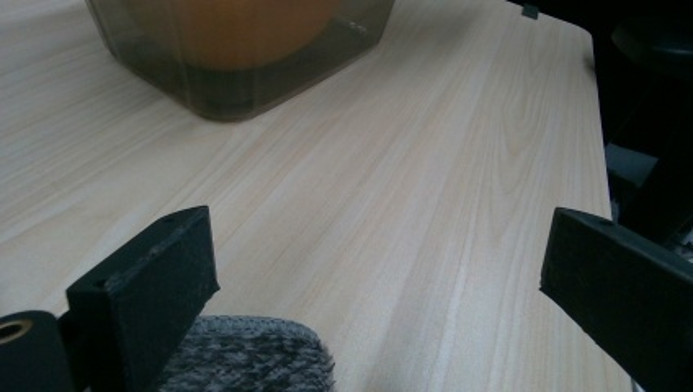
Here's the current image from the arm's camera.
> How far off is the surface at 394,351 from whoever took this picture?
5.8 inches.
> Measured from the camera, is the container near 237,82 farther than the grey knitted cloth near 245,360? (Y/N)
Y.
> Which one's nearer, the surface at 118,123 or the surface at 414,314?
The surface at 414,314.
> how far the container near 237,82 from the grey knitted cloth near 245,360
5.9 inches.
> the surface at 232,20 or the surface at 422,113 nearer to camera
The surface at 232,20.
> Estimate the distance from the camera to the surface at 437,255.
7.2 inches.
